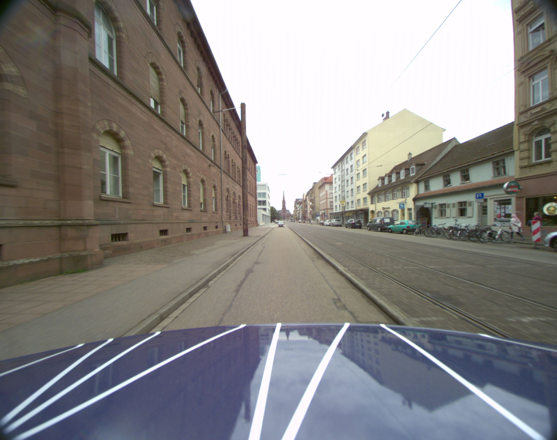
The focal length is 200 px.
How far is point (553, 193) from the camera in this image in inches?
473

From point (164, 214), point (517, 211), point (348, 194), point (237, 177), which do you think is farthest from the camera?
point (348, 194)

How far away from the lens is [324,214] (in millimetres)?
79834

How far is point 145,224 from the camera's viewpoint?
32.5 ft

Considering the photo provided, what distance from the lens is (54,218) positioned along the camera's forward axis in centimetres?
555

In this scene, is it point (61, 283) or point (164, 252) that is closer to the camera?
point (61, 283)

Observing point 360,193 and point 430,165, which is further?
point 360,193

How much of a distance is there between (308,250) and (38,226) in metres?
9.69

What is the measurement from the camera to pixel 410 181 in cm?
2520

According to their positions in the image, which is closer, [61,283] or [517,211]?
[61,283]

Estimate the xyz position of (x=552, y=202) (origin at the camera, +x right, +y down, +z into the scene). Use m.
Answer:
(18.74, -1.19, 13.68)

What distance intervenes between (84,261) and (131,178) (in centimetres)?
480

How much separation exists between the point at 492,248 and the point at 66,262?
680 inches

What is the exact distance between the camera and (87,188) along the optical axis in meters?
6.11

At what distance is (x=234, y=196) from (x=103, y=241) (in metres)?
22.8

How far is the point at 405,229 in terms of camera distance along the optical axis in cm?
1993

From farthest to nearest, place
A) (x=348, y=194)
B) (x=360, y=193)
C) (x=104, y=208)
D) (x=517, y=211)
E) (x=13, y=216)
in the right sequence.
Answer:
(x=348, y=194) > (x=360, y=193) > (x=517, y=211) > (x=104, y=208) > (x=13, y=216)

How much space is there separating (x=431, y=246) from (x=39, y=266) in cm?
1506

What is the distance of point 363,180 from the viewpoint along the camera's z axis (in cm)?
4090

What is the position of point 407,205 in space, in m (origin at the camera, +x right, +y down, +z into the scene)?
(17.09, -1.87, 26.62)

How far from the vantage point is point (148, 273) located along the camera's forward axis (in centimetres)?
620

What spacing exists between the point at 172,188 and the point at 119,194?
3931 mm

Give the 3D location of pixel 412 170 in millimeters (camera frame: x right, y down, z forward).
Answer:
(18198, -6655, 27404)
